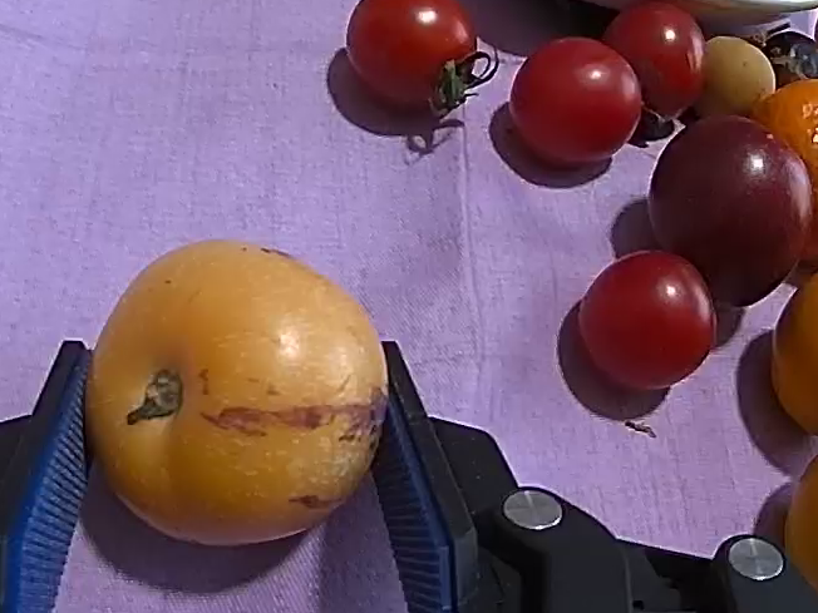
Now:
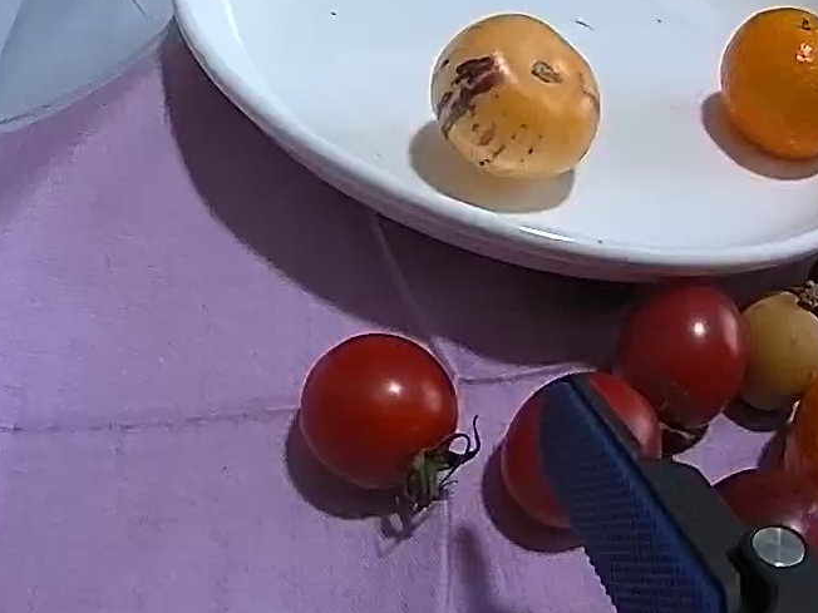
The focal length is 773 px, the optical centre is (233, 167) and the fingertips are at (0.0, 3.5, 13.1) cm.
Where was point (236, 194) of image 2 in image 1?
out of view
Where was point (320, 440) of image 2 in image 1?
[362, 56]
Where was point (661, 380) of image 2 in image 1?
[640, 61]
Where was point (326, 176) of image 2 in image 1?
out of view
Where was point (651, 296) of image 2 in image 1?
[631, 8]
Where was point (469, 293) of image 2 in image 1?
out of view
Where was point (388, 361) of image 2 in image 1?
out of view
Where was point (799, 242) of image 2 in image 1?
out of view
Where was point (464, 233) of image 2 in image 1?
out of view
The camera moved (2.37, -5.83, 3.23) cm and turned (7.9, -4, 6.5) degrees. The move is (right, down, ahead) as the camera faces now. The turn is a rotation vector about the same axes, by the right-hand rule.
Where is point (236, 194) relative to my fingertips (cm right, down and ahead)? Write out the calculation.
Match in image 1: out of view, so can't triangulate
Depth ≈ 21.4 cm
Right of the camera = (x - centre x) × depth / focal length = (236 - 233) × 21.4 / 773 = 0.1 cm
Down from the camera = (y - centre y) × depth / focal length = (194 - 167) × 21.4 / 773 = 0.7 cm
From the fingertips = (right, down, depth) - fingertips = (0.1, 0.7, 21.4) - (0.0, 3.5, 13.1) = (0.1, -2.8, 8.3) cm
Between the fingers? no
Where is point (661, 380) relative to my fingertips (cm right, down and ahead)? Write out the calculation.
Match in image 1: (640, 61)
Lens distortion: too large to triangulate
Depth ≈ 13.7 cm
Right of the camera ≈ 8.8 cm
Down from the camera ≈ 4.4 cm
From the fingertips = (right, down, depth) - fingertips = (8.8, 4.4, 13.7) - (0.0, 3.5, 13.1) = (8.8, 0.9, 0.6) cm
Between the fingers? no
